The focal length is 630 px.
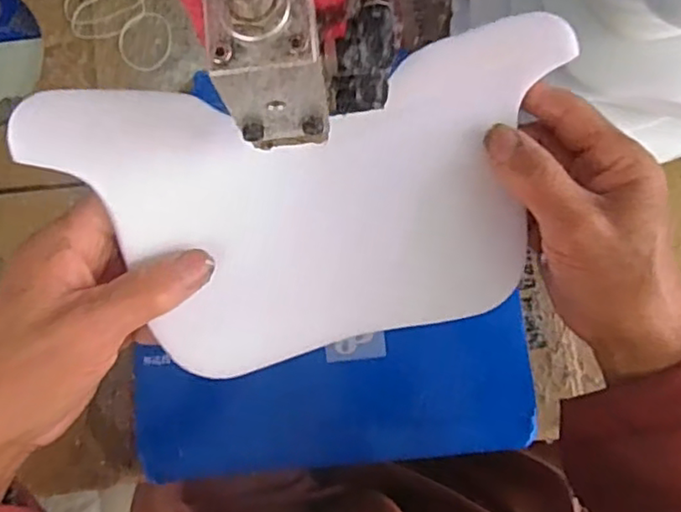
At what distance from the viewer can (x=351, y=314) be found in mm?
323

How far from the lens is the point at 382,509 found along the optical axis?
1.680 ft

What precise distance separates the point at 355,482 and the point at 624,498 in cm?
30.1

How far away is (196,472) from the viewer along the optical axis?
47.2 centimetres

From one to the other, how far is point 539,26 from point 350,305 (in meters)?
0.163

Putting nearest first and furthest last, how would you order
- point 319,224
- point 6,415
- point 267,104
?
point 267,104
point 6,415
point 319,224

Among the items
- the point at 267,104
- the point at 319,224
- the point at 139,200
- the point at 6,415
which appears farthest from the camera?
the point at 319,224

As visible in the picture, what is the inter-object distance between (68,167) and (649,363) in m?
0.274

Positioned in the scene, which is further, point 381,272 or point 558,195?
point 381,272

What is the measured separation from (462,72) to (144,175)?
0.523 feet

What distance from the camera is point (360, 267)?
0.324m

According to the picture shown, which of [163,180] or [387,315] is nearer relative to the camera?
[163,180]

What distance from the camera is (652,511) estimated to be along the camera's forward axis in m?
0.309

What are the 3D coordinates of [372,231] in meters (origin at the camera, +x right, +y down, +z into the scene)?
(0.016, -0.013, 0.323)

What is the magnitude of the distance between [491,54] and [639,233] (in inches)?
4.28

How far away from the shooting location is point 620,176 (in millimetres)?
293

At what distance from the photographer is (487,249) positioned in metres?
0.318

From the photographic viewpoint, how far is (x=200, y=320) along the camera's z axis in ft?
0.997

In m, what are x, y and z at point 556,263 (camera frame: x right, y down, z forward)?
(0.101, 0.004, 0.299)

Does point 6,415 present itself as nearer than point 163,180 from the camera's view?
Yes

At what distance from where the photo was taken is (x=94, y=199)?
0.924 feet

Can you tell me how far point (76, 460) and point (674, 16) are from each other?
502 mm

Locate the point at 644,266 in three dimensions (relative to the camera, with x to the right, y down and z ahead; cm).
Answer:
(13.5, 0.5, 28.3)
